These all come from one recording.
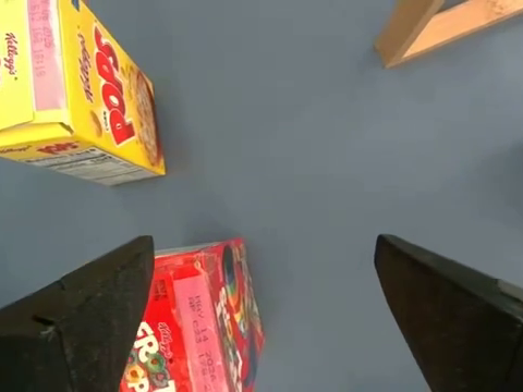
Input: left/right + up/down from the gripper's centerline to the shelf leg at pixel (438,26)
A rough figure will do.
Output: right by 123 millimeters; up by 76 millimeters
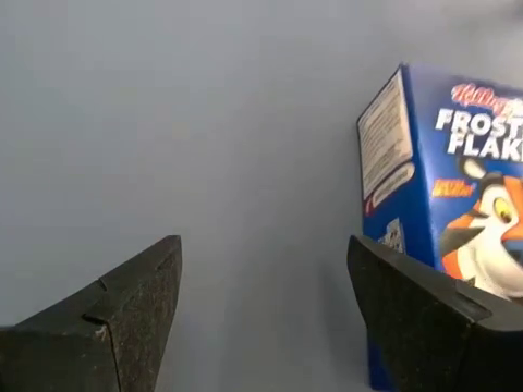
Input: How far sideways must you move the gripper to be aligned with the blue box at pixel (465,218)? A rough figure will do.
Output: right by 56 millimeters
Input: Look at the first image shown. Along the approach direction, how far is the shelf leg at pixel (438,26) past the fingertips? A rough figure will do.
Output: 163 millimeters
